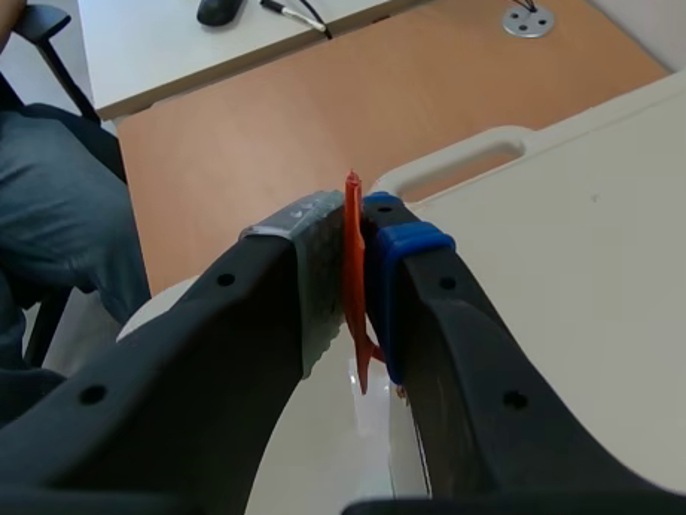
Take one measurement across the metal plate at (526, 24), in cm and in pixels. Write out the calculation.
Real span ≈ 7.1 cm
Edges: (503, 21), (552, 21)
Span in pixels = 552 − 503 = 49 px
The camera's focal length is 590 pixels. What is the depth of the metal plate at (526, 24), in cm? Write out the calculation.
Depth = focal length × real span / span in pixels = 590 × 7.1 / 49 = 85.5 cm
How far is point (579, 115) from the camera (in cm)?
44.4
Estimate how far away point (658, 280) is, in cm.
36.1
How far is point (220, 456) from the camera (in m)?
0.08
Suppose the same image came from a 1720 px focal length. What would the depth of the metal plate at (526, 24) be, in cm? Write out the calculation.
Depth = focal length × real span / span in pixels = 1720 × 7.1 / 49 = 249.2 cm
